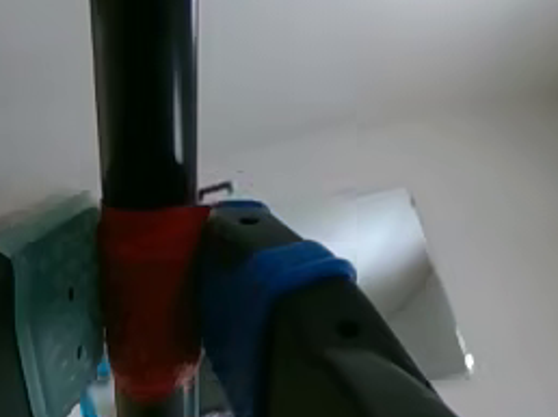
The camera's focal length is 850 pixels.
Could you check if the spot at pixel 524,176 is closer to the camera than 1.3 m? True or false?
False
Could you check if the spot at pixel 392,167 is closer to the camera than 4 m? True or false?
True
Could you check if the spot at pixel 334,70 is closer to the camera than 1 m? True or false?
False
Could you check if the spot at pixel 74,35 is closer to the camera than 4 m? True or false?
True
